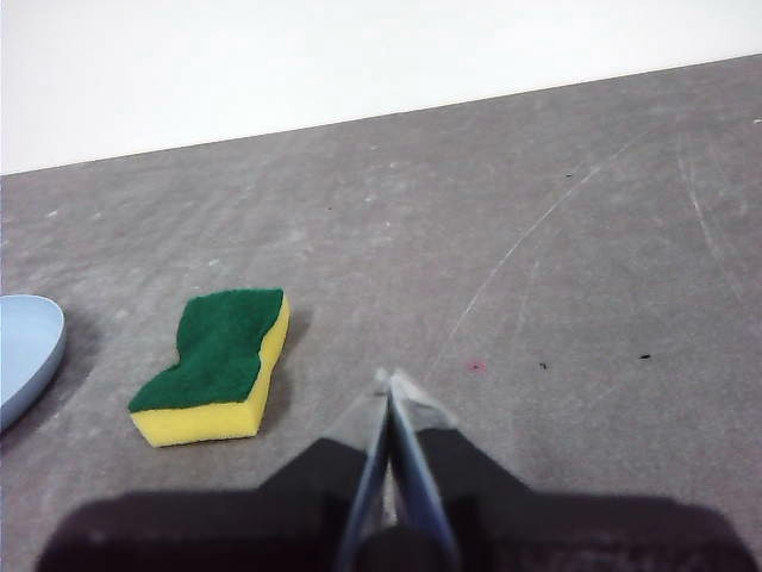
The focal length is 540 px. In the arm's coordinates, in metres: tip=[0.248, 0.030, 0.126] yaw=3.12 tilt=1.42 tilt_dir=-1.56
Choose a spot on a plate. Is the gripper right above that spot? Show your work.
Plate: at (26, 350)
Going straight down, the gripper lands: below the picture
Gap right in the picture: about -0.281 m
Gap up in the picture: about 0.207 m
Picture right, in the arm's axes = (cos(yaw), sin(yaw)) = (cos(3.12), sin(3.12)) = (-1.000, 0.022)
Picture up, in the arm's axes = (-sin(yaw), cos(yaw)) = (-0.022, -1.000)
Move = gap right * picture right + gap up * picture up = -0.281 * (-1.000, 0.022) + 0.207 * (-0.022, -1.000) = (0.276, -0.213) m
New position = tip + move = (0.248, 0.030) + (0.276, -0.213) = (0.524, -0.183) m
Distance to move = sqrt(0.276^2 + (-0.213)^2) = 0.349 m
Lined up (within 0.02 m)? 0.349 >= 0.02, so no
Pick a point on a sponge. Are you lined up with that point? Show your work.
Sponge: at (217, 364)
Going straight down, the gripper lands: below the picture
Gap right in the picture: about -0.110 m
Gap up in the picture: about 0.133 m
Picture right, in the arm's axes = (cos(yaw), sin(yaw)) = (cos(3.12), sin(3.12)) = (-1.000, 0.022)
Picture up, in the arm's axes = (-sin(yaw), cos(yaw)) = (-0.022, -1.000)
Move = gap right * picture right + gap up * picture up = -0.110 * (-1.000, 0.022) + 0.133 * (-0.022, -1.000) = (0.107, -0.135) m
New position = tip + move = (0.248, 0.030) + (0.107, -0.135) = (0.355, -0.105) m
Distance to move = sqrt(0.107^2 + (-0.135)^2) = 0.172 m
Lined up (within 0.02 m)? 0.172 >= 0.02, so no
